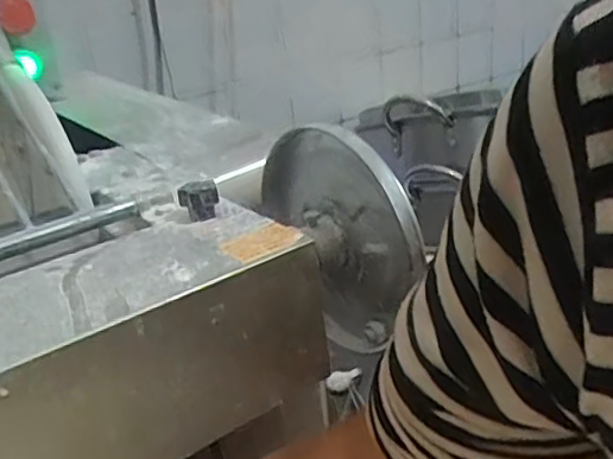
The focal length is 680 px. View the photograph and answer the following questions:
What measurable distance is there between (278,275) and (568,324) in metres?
0.168

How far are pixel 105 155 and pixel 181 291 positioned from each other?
0.258 meters

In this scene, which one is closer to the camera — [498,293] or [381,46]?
[498,293]

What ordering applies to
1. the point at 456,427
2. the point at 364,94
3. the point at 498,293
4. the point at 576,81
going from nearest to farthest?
the point at 576,81 < the point at 498,293 < the point at 456,427 < the point at 364,94

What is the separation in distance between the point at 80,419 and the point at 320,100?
910 millimetres

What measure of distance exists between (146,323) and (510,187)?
178 mm

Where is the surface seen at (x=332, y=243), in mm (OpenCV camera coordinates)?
(16, 9, 415)

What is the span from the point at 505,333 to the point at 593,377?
1.52 inches

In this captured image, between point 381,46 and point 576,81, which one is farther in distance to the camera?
point 381,46

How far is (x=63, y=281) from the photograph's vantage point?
0.356 m

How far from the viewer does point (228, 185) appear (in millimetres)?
544

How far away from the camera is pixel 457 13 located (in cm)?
128.0

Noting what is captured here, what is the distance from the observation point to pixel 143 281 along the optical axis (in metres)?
0.343

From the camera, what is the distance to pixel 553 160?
0.226 meters

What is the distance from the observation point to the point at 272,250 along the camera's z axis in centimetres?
36.2

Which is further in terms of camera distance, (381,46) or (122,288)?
(381,46)

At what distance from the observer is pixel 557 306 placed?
0.231 meters

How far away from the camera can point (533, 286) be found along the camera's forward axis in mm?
239

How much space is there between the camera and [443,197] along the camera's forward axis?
34.43 inches

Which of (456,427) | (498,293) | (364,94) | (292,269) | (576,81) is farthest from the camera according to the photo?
(364,94)

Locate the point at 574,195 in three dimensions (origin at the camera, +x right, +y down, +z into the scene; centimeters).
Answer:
(8.8, -1.1, 22.0)

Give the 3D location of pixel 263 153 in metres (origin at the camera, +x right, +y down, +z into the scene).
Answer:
(-0.036, -0.063, 0.565)

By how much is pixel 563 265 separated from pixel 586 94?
58 millimetres
